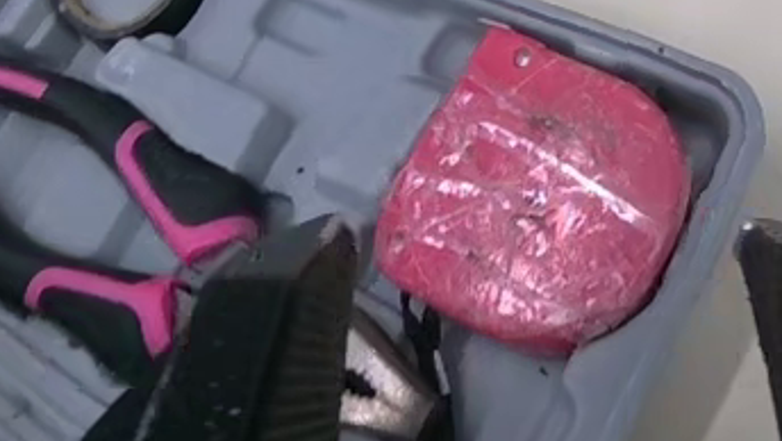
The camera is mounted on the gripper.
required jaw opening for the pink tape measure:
5.4 cm
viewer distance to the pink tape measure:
16.2 cm
